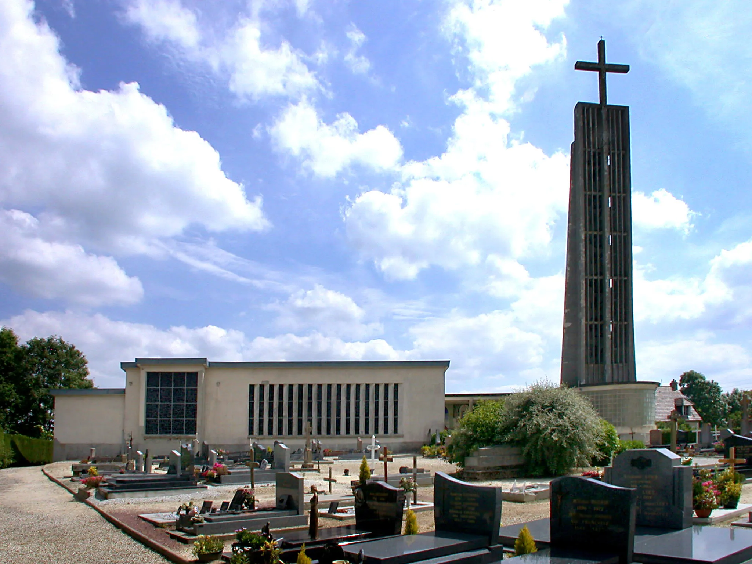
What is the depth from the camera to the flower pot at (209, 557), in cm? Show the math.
Edge pixels: (196, 556), (222, 553)
Real size across the line of sight ≈ 38.8 cm
Size in the image = √((222 − 196)² + (556 − 553)²) = 26 px
Focal length ≈ 680 px
Distance from the camera = focal length × real size / size in the image = 680 × 38.8 / 26 = 1014.8 cm
